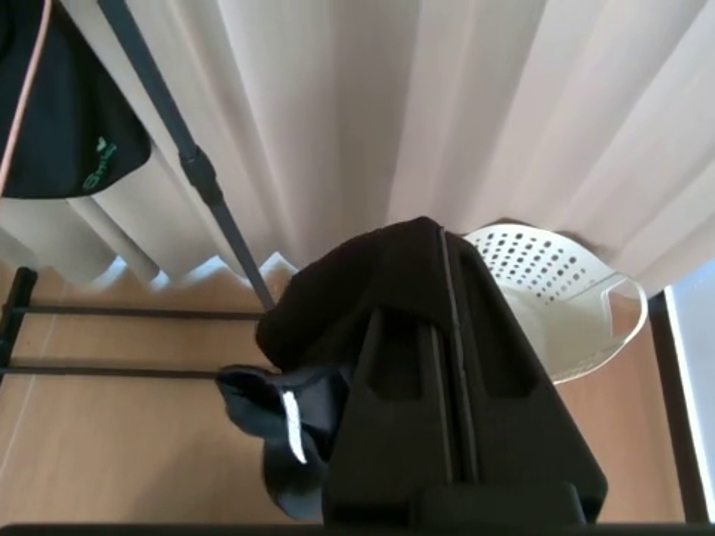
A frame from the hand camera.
| the spot at pixel [547, 191]-to-spot at pixel [563, 352] depth gap (metres) | 0.23 |
| depth to the spot at pixel [472, 29] (metres) | 0.63 |
| direct distance the spot at pixel [73, 224]–the spot at pixel [472, 29] (metres) | 1.06 |
| sensor-to-spot at pixel [73, 224] distance (metres) | 1.24 |
| Euclidean the spot at pixel [691, 514]–the spot at pixel [563, 352] (metres) | 0.50 |
| the spot at pixel [81, 501] camera depth (metres) | 1.21 |
| camera range to the spot at pixel [691, 514] (metres) | 1.12 |
